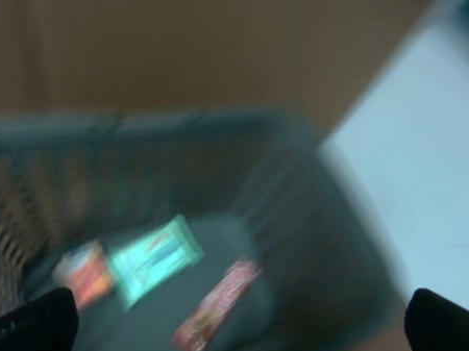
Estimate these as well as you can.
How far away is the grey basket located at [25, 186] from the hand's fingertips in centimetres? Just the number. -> 35.8
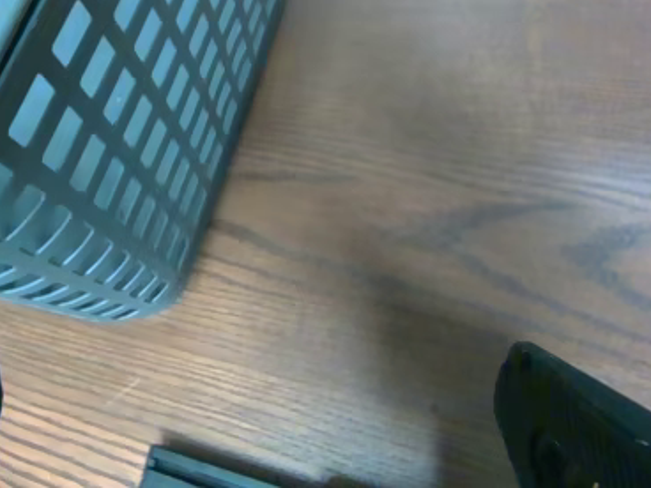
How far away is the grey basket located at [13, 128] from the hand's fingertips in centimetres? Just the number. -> 13.9
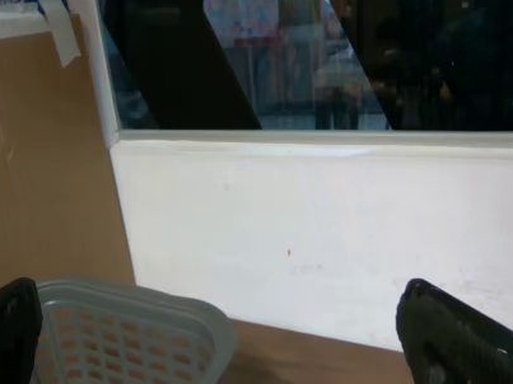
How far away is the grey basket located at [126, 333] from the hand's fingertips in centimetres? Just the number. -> 44.4
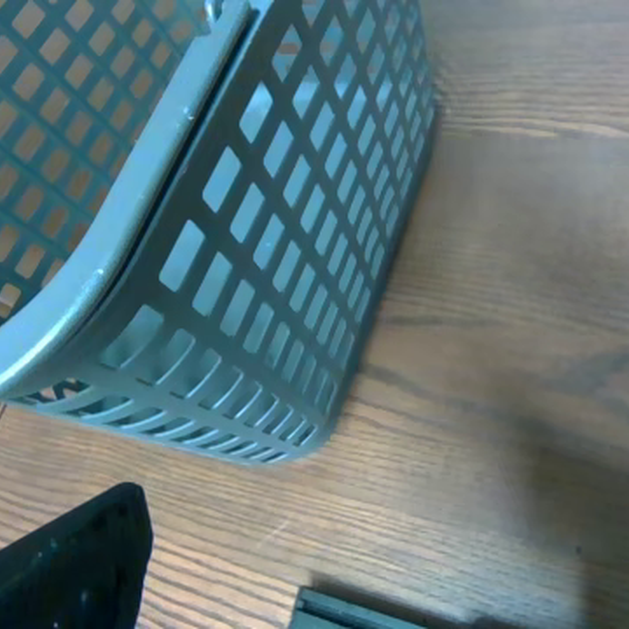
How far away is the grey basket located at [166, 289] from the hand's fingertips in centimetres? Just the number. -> 13.7
